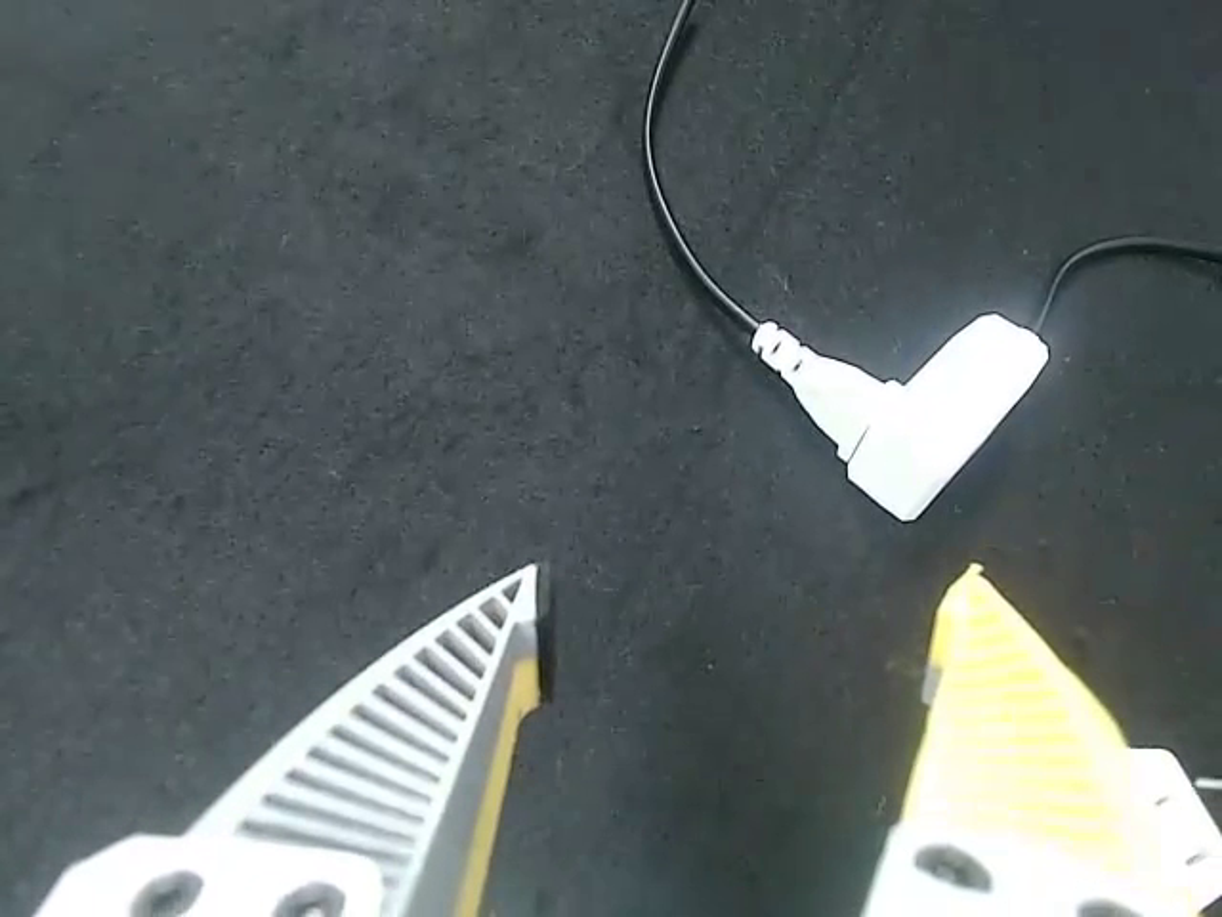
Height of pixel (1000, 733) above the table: 105 mm.
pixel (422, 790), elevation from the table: 104 mm.
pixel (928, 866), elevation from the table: 121 mm.
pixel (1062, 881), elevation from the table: 126 mm.
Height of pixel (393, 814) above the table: 107 mm.
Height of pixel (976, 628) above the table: 89 mm.
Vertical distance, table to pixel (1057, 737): 108 mm.
